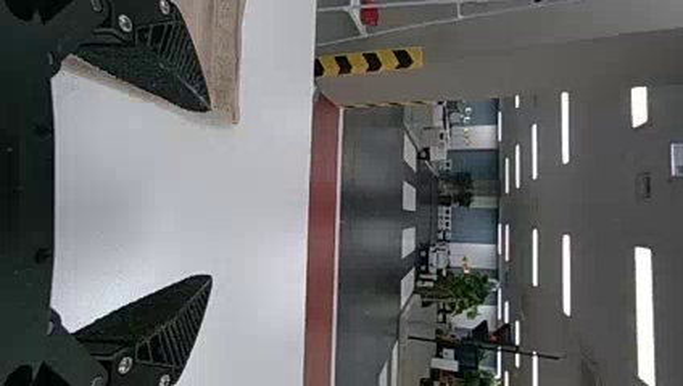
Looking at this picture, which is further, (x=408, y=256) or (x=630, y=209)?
(x=408, y=256)

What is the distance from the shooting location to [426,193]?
410.89 inches

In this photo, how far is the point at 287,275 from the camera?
457 millimetres

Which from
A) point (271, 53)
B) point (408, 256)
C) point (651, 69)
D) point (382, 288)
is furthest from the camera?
point (408, 256)

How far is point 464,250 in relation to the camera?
10997mm

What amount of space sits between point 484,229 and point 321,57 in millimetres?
9892

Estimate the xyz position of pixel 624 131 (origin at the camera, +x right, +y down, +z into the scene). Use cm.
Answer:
(297.3, -64.9, 371.2)

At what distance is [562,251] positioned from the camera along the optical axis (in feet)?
18.961

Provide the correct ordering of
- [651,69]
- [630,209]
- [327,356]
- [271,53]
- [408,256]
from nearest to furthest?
1. [271,53]
2. [651,69]
3. [327,356]
4. [630,209]
5. [408,256]

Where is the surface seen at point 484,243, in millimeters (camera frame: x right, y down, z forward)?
(4263, 1623, 10834)

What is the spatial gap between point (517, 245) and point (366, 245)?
6882 mm

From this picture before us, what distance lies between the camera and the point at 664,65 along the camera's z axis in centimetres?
201.2

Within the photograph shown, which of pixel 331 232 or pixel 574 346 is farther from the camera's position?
pixel 574 346

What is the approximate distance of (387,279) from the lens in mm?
5268

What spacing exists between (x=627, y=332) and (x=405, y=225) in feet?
12.423

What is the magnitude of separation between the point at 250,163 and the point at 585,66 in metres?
2.393

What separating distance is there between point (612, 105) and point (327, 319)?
3.977 meters

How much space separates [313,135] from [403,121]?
4.389 metres

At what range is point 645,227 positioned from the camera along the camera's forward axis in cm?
327.0

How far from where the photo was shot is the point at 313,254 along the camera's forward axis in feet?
8.602

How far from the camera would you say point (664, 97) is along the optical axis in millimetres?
2995

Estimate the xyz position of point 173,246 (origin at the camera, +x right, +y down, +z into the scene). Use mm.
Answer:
(-137, 44, 275)

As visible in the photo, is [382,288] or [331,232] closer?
[331,232]
